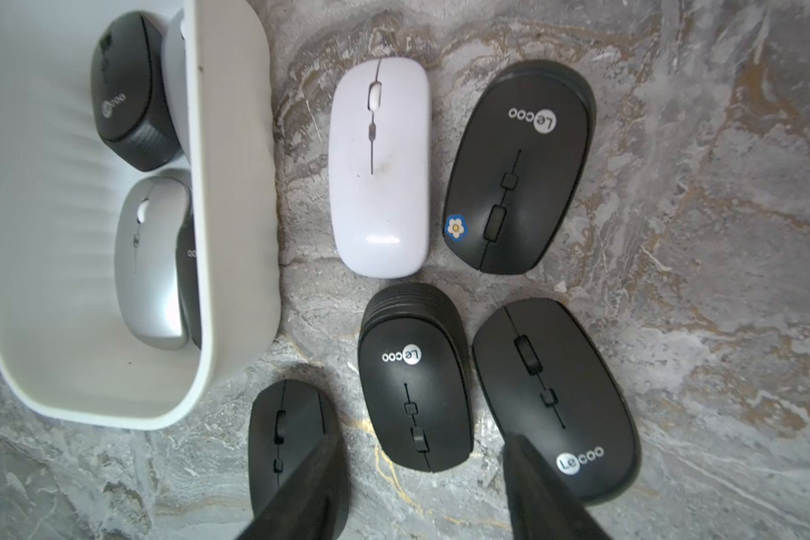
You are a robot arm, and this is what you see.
Which of these two is farther away from the gripper's fingertips: the mice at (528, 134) or the black mouse at (552, 395)?

mice

Quick check: is the end effector to the left of the grey mouse at (157, 281)? (yes/no)

No

On screen, must the mice move down or up to reach the grey mouse at (157, 281)?

down

With the camera as the reference point, is the grey mouse at (157, 281) closer or farther than the mice?

farther

